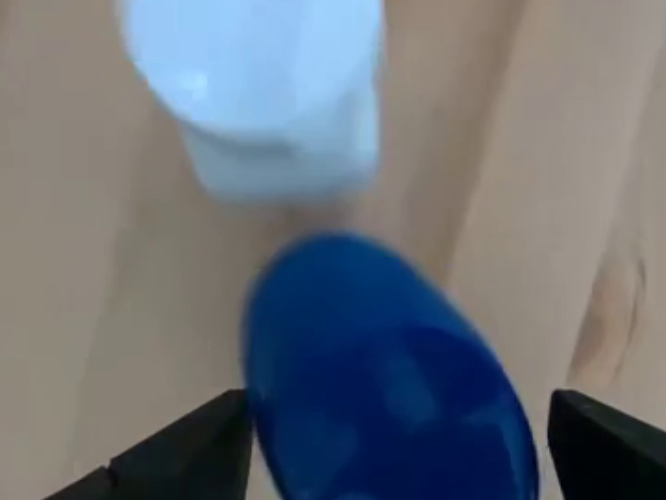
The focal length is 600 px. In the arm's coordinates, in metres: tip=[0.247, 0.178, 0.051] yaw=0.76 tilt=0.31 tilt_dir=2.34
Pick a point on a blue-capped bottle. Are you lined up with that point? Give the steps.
Blue-capped bottle: pixel (389, 441)
Going straight down, the gripper lands at: (410, 410)
Offset right in the image ≈ -0.005 m
Offset up in the image ≈ 0.002 m
Image right, in the arm's axes = (cos(yaw), sin(yaw)) = (cos(0.76), sin(0.76)) = (0.725, 0.689)
Image up, in the arm's axes = (-sin(yaw), cos(yaw)) = (-0.689, 0.725)
Move = offset right × image right + offset up × image up = -0.005 × (0.725, 0.689) + 0.002 × (-0.689, 0.725) = (-0.005, -0.002) m
Goal = tip + move = (0.247, 0.178) + (-0.005, -0.002) = (0.242, 0.176) m
Distance to move = √((-0.005)² + (-0.002)²) = 0.005 m
Lined up (within 0.02 m)? 0.005 < 0.02, so yes
